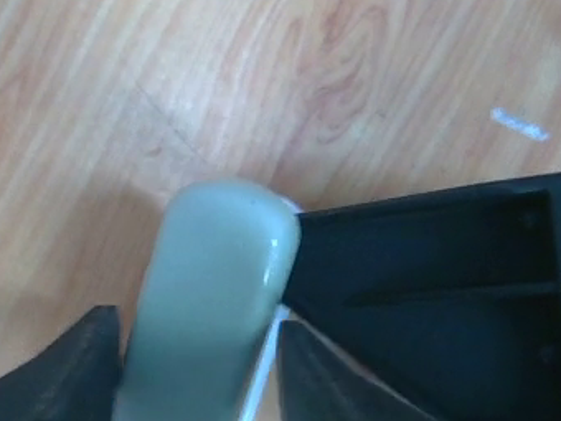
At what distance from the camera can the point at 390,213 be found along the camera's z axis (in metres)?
0.160

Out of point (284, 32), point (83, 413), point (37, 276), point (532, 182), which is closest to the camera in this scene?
point (83, 413)

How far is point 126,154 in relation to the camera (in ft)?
0.579

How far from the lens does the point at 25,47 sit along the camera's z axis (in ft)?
0.534

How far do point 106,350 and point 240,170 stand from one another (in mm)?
92

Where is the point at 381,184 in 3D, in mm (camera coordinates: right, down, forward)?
(32, -8, 215)

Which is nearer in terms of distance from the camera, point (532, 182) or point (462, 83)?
point (532, 182)

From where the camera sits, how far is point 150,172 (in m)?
0.180

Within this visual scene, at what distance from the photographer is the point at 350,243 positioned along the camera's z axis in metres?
0.165

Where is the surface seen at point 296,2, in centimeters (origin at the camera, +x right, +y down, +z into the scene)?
(0.4, -6.2, 19.7)

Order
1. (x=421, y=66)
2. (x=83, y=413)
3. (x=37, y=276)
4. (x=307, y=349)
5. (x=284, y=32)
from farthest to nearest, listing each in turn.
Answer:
(x=421, y=66), (x=284, y=32), (x=37, y=276), (x=307, y=349), (x=83, y=413)

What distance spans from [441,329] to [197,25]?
10.5 cm

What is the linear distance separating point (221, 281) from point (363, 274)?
0.157 ft

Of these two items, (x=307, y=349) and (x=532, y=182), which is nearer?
(x=307, y=349)

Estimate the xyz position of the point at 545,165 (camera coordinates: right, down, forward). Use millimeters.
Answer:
(94, -16, 246)

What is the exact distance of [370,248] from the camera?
0.163 metres

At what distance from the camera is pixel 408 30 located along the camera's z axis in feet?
0.707

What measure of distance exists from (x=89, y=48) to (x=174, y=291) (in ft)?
0.257

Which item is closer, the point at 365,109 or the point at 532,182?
the point at 532,182

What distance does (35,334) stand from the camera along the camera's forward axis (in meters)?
0.168

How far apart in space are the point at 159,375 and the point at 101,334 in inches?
0.65

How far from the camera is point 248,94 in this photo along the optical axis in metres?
0.192
